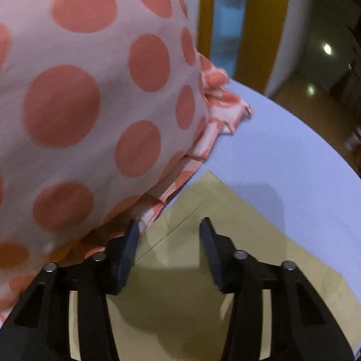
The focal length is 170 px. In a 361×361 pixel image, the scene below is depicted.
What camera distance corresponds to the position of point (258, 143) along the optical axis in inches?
6.28

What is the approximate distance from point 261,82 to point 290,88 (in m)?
0.629

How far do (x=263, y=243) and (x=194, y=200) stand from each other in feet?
0.201

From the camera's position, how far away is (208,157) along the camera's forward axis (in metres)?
0.146

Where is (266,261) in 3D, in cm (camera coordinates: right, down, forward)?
(6.2, 5.7, 10.2)

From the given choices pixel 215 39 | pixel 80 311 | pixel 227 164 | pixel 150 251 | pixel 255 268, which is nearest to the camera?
pixel 80 311

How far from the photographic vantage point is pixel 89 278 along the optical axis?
0.055 m

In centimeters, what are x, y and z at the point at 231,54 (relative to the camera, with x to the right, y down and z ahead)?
(38.8, -93.0, 96.9)

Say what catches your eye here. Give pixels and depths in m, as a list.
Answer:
- pants (198,278): 0.100 m
- sheet (295,155): 0.156 m

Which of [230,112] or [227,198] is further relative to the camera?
[230,112]

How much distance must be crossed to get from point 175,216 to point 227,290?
6.9 centimetres

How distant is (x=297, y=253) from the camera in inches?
4.04

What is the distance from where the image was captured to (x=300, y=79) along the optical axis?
142.1cm

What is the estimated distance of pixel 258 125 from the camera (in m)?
0.176

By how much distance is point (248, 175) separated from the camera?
0.138 meters

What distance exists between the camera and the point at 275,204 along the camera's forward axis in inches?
4.92

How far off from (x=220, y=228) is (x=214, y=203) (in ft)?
0.065

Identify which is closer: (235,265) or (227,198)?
(235,265)
